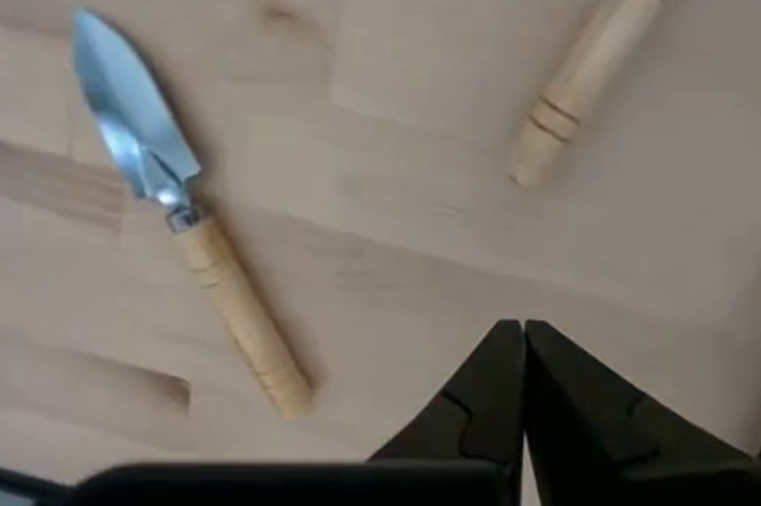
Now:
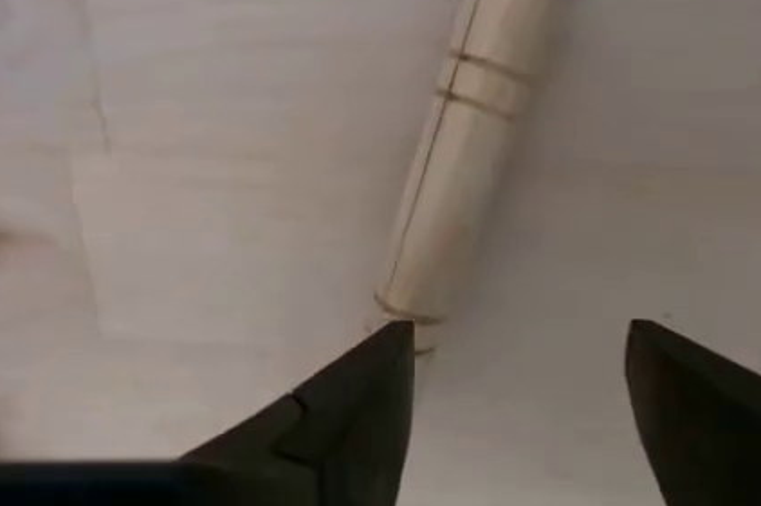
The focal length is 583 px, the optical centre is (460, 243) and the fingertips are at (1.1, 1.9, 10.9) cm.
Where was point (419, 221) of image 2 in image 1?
[595, 53]
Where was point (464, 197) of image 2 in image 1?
[620, 45]
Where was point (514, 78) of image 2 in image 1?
out of view
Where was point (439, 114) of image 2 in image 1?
out of view
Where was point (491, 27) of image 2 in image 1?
out of view
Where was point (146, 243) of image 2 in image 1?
[383, 40]
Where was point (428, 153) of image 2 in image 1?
[610, 13]
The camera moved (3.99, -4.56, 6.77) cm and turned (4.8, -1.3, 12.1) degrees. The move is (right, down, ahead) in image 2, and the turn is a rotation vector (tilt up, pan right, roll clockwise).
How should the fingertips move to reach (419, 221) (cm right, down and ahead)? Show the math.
Same point in image 1: (595, 53)
Lens distortion: small
With the camera's turn undone = (595, 53) rotated by (-4.8, 1.3, -12.1) degrees = (568, 80)
Shift in x = 568 − 419 = 149 px
Pixels from centre = 568 − 460 = 108 px
Depth = (focal length × move right − pixels from centre × move ahead) / shift = (583 × 3.99 − 108 × 6.77) / 149 = (2326.17 − 731.16) / 149 = 1595.01 / 149 = 10.7 cm
Right of the camera = (x − centre x) × depth / focal length = (419 − 460) × 10.7 / 583 = -0.8 cm
Down from the camera = (y − centre y) × depth / focal length = (221 − 243) × 10.7 / 583 = -0.4 cm
Offset = (right, down, depth) − fingertips = (-0.8, -0.4, 10.7) − (1.1, 1.9, 10.9) = (-1.9, -2.3, -0.2) cm
Between the fingers? no
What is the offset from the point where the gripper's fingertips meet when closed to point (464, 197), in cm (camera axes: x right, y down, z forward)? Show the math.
Same point in image 1: (620, 45)
Lens distortion: small
With the camera's turn undone = (620, 45) rotated by (-4.8, 1.3, -12.1) degrees = (591, 67)
Shift in y = 67 − 197 = -130 px
Pixels from centre = 67 − 243 = -176 px
Depth = (focal length × move down − pixels from centre × move ahead) / shift = (583 × (-4.56) − (-176) × 6.77) / (-130) = (-2658.48 − (-1191.52)) / (-130) = -1466.96 / (-130) = 11.3 cm
Right of the camera = (x − centre x) × depth / focal length = (464 − 460) × 11.3 / 583 = 0.1 cm
Down from the camera = (y − centre y) × depth / focal length = (197 − 243) × 11.3 / 583 = -0.9 cm
Offset = (right, down, depth) − fingertips = (0.1, -0.9, 11.3) − (1.1, 1.9, 10.9) = (-1.0, -2.8, 0.4) cm
Between the fingers? no
